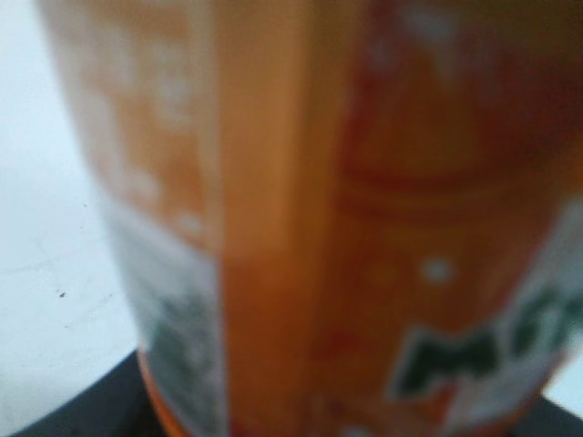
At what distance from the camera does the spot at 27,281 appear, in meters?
0.190
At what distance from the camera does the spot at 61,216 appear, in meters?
0.220
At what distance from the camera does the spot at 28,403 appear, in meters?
0.153
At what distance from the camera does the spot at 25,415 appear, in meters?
0.150
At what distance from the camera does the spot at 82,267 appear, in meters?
0.198
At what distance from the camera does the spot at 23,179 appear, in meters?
0.237
